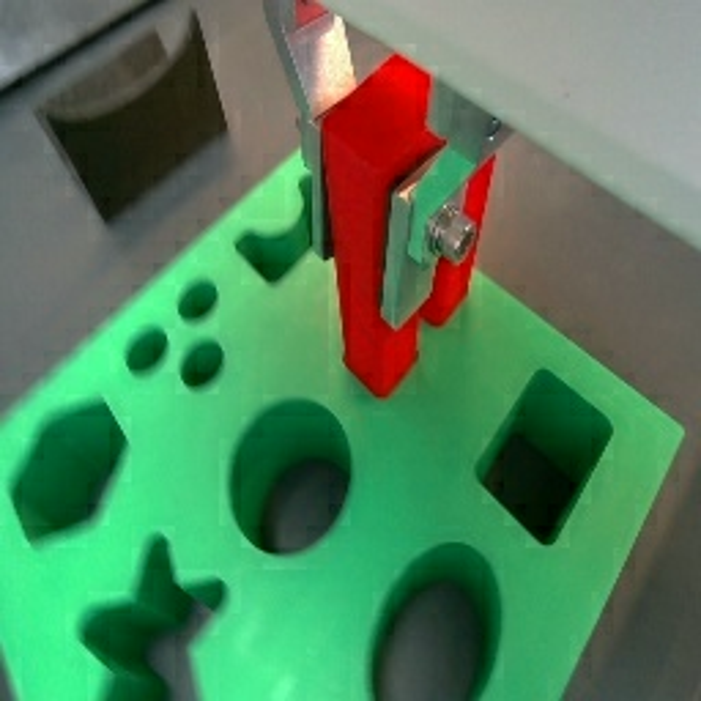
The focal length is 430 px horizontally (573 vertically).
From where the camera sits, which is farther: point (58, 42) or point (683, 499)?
point (58, 42)

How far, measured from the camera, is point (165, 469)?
0.610 feet

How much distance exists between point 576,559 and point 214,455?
0.479ft

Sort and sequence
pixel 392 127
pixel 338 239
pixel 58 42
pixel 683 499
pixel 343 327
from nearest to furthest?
pixel 392 127 < pixel 338 239 < pixel 343 327 < pixel 683 499 < pixel 58 42

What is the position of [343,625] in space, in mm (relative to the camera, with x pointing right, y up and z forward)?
(0, -73, 153)

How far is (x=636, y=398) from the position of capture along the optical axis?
179 mm

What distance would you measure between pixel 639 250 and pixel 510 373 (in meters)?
0.153

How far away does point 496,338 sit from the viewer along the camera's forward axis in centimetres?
19.8

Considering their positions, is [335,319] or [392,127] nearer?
[392,127]

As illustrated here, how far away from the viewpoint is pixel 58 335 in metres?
0.292

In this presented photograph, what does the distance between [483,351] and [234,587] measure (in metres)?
0.130

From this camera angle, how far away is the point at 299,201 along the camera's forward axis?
0.251 m

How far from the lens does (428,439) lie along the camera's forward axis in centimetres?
18.0

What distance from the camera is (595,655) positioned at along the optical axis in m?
0.182

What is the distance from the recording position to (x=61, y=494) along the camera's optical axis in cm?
21.5

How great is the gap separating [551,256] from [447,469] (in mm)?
162

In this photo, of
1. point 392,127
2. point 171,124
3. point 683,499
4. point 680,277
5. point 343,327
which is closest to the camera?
point 392,127

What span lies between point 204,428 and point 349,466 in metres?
0.069

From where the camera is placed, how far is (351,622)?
0.153m

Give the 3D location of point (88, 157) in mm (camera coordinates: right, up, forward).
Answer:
(-182, 105, 305)

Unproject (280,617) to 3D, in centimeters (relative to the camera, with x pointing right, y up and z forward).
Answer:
(-2.3, -7.3, 15.7)

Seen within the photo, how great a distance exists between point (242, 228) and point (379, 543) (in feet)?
0.503

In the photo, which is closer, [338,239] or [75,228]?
[338,239]
